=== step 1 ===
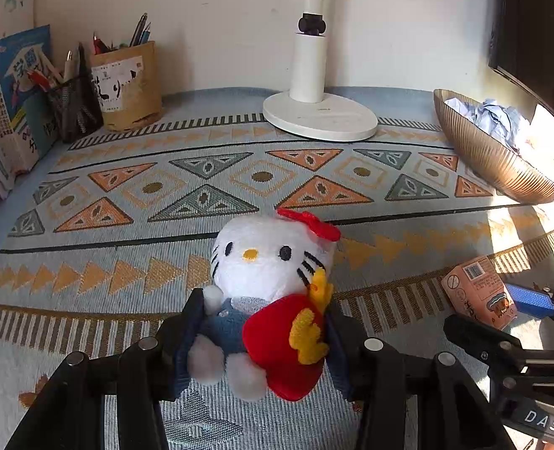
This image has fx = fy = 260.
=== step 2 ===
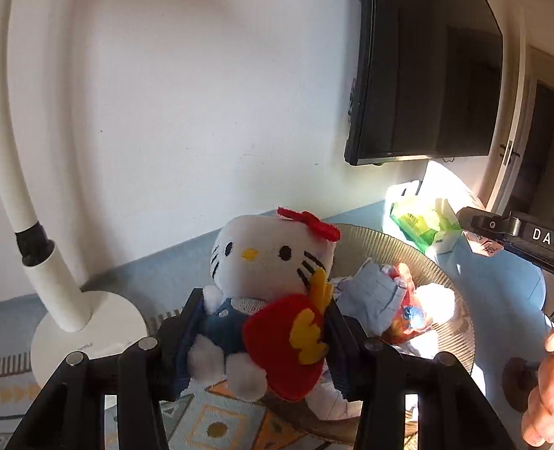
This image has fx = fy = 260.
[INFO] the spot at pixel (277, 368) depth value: 0.08 m.
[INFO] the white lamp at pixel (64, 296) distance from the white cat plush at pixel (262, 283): 0.23 m.
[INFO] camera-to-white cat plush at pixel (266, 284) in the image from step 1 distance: 0.10 m.
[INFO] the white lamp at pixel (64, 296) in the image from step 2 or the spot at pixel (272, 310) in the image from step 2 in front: The spot at pixel (272, 310) in the image from step 2.
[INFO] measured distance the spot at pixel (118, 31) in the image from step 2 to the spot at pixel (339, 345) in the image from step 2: 0.31 m.
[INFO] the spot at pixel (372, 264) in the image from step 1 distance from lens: 0.17 m.
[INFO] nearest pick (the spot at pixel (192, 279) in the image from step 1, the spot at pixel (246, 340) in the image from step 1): The spot at pixel (246, 340) in the image from step 1.
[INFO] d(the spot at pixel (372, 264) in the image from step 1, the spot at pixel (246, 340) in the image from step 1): 0.12 m.
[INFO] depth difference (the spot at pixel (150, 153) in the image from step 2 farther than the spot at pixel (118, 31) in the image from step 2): 0.09 m.
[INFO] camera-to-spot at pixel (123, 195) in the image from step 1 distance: 0.21 m.
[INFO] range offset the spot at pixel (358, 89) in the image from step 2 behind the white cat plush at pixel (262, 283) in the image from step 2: 0.17 m.
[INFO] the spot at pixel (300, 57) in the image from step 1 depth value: 0.29 m.
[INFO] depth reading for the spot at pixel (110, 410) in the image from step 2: 0.16 m.
